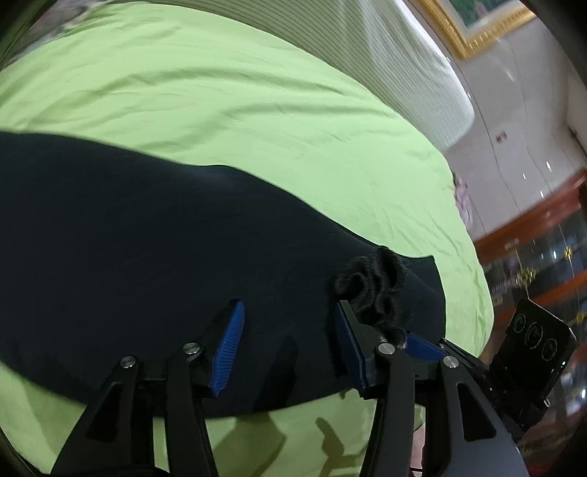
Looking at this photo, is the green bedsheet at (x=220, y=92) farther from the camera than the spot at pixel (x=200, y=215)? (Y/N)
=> Y
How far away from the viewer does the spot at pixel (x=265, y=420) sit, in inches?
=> Depth: 5 in.
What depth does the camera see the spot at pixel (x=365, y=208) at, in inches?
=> 10 in, roughly.
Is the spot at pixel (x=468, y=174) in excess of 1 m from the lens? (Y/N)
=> Y
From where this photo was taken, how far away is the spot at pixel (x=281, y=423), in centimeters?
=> It's about 12 cm away.
